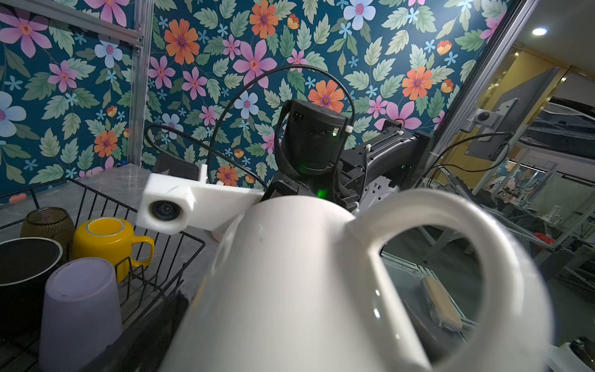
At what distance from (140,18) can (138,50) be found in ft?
0.28

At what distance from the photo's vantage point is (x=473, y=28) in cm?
58.2

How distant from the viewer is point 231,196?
0.16 m

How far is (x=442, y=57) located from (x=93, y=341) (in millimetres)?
966

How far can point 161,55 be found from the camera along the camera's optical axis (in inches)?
27.57

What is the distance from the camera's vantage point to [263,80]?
0.69 meters

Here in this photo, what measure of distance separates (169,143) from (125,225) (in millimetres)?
505

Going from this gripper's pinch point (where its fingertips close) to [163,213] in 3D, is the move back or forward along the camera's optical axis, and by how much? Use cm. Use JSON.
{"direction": "forward", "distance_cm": 5.1}

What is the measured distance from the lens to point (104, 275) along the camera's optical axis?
265 millimetres

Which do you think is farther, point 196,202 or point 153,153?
point 153,153

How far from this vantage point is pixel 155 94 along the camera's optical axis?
74.7 centimetres

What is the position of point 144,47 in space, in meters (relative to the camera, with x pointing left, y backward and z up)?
(0.461, -0.682, 0.433)

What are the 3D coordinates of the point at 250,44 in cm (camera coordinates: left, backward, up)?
(11.2, -66.1, 42.8)

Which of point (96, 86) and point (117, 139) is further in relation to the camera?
point (117, 139)

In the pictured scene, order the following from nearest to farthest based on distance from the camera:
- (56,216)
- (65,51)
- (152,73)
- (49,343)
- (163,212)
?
(163,212) < (49,343) < (56,216) < (65,51) < (152,73)

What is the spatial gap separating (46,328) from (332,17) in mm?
838

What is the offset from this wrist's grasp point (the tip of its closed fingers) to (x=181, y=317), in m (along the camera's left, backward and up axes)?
(0.047, -0.001, -0.004)

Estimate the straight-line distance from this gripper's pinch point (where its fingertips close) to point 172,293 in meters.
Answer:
0.43

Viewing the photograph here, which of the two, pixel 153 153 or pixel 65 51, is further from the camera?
pixel 153 153

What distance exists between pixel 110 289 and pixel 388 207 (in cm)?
34.5

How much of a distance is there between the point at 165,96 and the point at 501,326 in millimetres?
913

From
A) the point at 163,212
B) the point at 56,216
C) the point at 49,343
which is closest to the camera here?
the point at 163,212

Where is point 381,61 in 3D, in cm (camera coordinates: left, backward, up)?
(-29.4, -63.4, 36.2)

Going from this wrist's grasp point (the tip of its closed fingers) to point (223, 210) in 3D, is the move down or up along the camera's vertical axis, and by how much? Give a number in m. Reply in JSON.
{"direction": "up", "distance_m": 0.035}

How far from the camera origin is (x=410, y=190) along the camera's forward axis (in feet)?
0.22

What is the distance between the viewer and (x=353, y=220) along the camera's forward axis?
0.08m

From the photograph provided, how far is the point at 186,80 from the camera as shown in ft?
2.36
